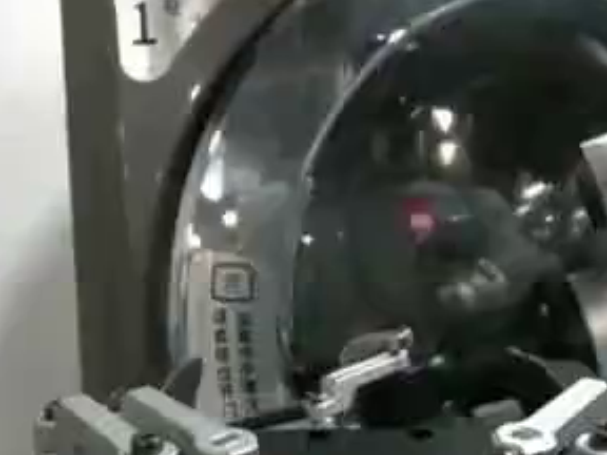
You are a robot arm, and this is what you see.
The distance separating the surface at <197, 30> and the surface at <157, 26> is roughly 29 millimeters.
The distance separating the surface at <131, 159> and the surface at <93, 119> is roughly 45 millimeters.
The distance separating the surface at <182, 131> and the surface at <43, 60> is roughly 962 millimeters.
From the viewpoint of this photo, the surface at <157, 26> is 502 millimeters away.
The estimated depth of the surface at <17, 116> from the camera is 1320 millimeters.
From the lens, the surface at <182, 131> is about 494 millimeters away.
